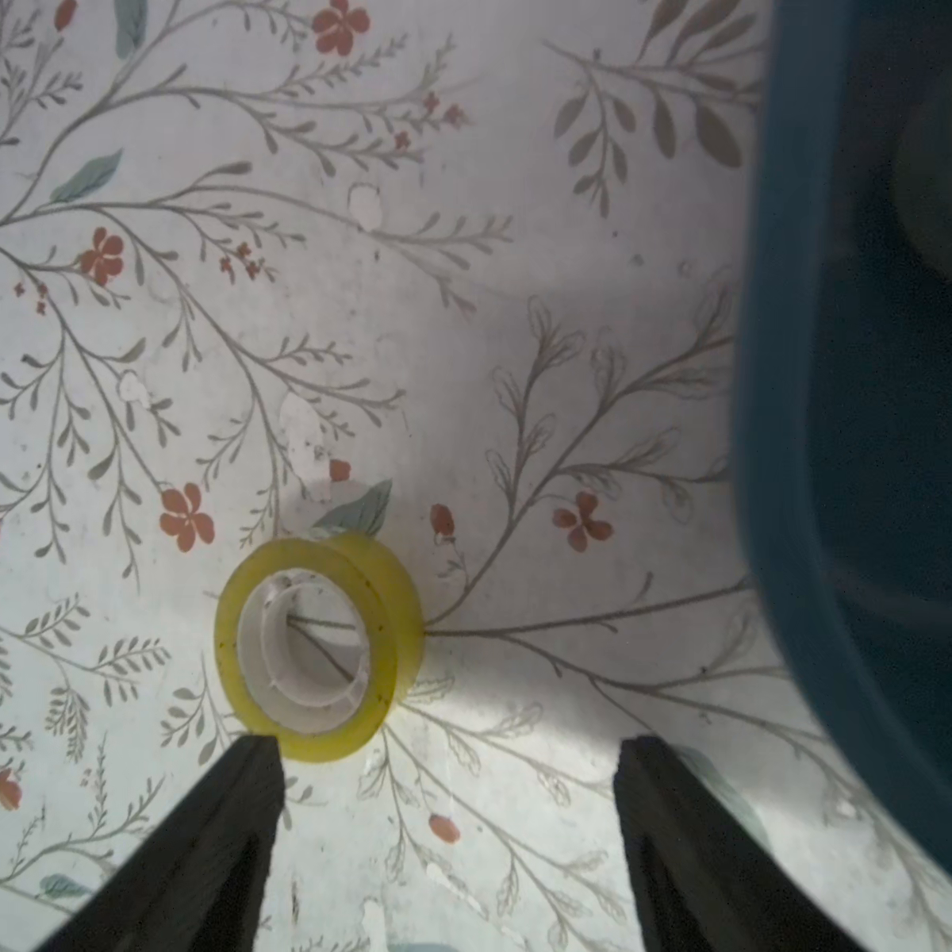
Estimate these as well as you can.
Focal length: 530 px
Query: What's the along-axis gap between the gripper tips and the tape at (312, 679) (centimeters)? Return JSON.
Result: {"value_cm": 3.8}
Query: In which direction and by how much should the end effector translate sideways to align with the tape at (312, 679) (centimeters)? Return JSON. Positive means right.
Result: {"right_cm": -3.6}
